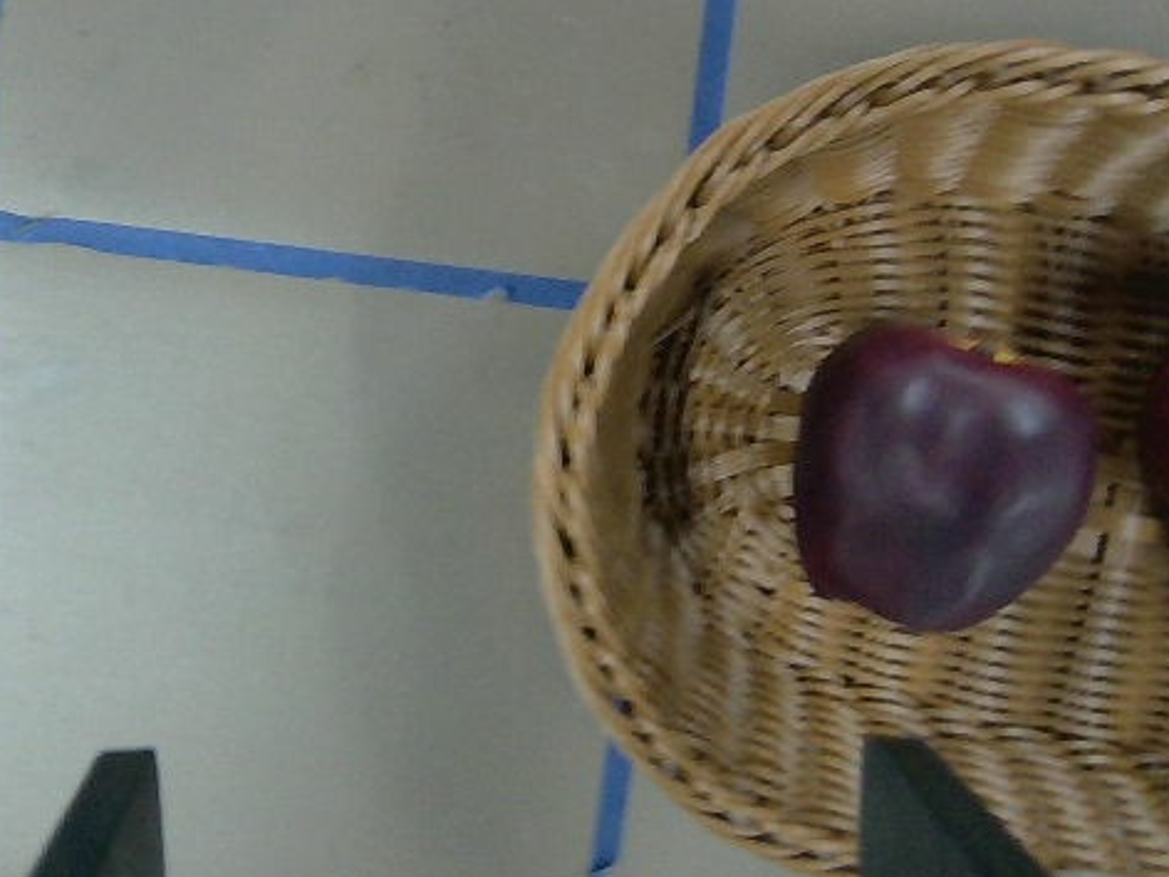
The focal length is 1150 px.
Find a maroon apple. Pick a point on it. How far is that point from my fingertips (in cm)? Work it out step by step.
Where the fingertips would meet: pixel (504, 772), depth ≈ 16.0 cm
Maroon apple: pixel (944, 459), depth ≈ 30.4 cm
Forward = object depth - fingertip depth = 30.4 - 16.0 = 14.4 cm
Right of the fingertips ≈ 12.7 cm
Down from the fingertips ≈ -3.1 cm
Straight-line distance = √(forward² + right² + down²) = √(14.4² + 12.7² + (-3.1)²) = 19.4 cm
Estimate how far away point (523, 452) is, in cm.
38.5
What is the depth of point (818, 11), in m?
0.368
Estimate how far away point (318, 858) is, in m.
0.403
